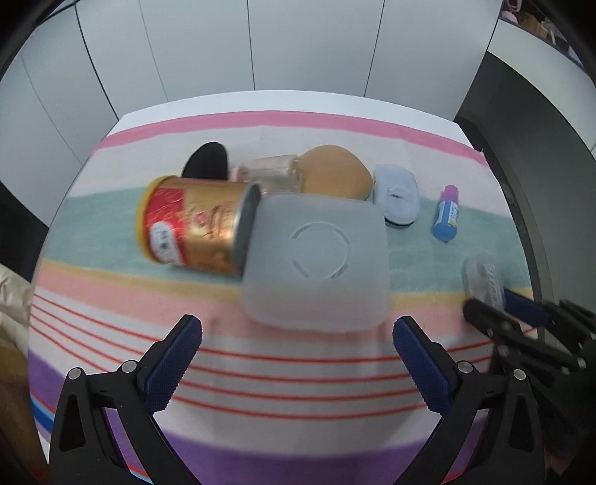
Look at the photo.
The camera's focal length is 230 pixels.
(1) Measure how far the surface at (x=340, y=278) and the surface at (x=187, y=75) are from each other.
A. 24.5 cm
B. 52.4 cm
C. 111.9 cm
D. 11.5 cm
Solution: C
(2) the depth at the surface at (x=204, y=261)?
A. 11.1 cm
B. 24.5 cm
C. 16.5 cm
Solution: A
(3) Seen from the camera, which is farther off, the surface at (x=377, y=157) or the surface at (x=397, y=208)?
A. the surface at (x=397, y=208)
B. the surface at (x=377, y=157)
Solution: B
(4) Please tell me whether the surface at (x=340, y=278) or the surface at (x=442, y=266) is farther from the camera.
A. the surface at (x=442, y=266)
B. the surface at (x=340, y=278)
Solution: A
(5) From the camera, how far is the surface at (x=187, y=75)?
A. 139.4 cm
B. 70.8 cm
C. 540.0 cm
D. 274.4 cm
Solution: B
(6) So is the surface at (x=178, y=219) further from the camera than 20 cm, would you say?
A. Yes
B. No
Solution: B
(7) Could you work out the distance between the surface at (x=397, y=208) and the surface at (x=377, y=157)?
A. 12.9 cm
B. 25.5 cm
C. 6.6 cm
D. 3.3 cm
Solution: C
